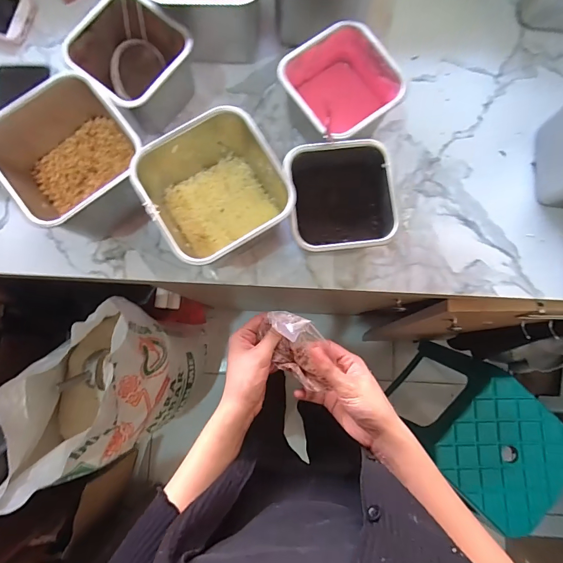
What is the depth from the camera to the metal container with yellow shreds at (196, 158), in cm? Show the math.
Opposite edges: (152, 221), (273, 151)
Real size parallel to the image plane ≈ 16.2 cm
Size in the image = √((273 - 152)² + (221 - 151)²) = 140 px
Focal length ≈ 370 px
Depth = focal length · real size / size in the image = 370 · 16.2 / 140 = 42.8 cm
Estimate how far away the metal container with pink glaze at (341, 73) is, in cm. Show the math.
Opposite edges: (292, 122), (391, 58)
Real size parallel to the image plane ≈ 14.6 cm
Size in the image = √((391 - 292)² + (122 - 58)²) = 118 px
Depth = focal length · real size / size in the image = 370 · 14.6 / 118 = 45.8 cm
